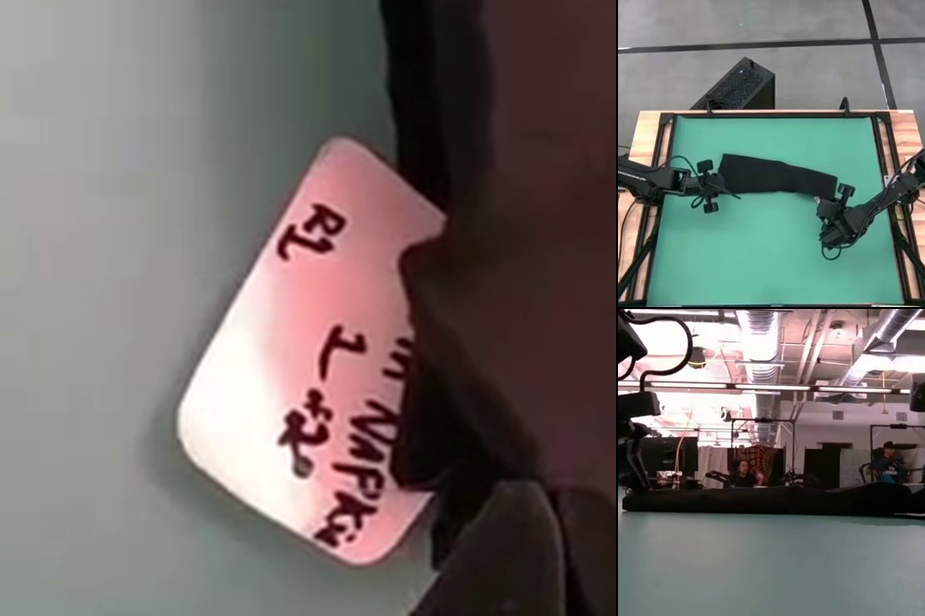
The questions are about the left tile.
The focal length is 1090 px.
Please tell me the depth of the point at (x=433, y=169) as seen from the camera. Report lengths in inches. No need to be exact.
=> Roughly 6 in from the viewpoint.
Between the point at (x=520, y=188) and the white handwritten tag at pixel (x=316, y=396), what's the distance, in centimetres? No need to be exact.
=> That's roughly 4 cm.
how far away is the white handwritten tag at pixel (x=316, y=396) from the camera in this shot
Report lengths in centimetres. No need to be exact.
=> The white handwritten tag at pixel (x=316, y=396) sits about 15 cm away.
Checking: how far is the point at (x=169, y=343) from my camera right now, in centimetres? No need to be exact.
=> Roughly 14 cm.
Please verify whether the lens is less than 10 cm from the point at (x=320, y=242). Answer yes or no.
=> No.
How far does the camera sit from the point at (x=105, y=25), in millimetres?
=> That's 143 mm.
